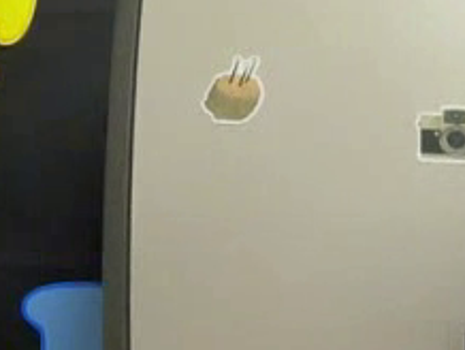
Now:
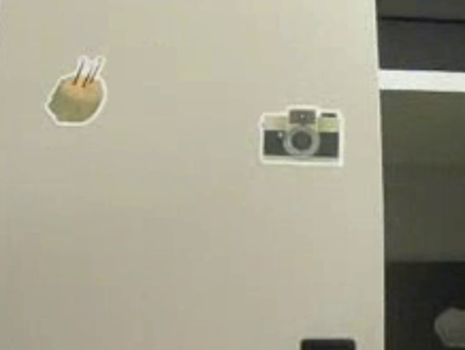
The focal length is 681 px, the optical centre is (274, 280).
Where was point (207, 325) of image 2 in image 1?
[369, 317]
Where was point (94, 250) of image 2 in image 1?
[257, 245]
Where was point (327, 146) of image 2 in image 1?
out of view
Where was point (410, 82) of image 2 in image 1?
out of view
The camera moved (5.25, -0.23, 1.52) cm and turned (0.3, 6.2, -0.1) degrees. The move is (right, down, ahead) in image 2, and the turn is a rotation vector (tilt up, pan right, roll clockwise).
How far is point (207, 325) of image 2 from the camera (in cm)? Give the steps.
Match in image 1: (369, 317)
Lens distortion: too large to triangulate
Depth ≈ 40.1 cm
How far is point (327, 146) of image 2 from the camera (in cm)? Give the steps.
Match in image 1: out of view, so can't triangulate
Depth ≈ 40.6 cm
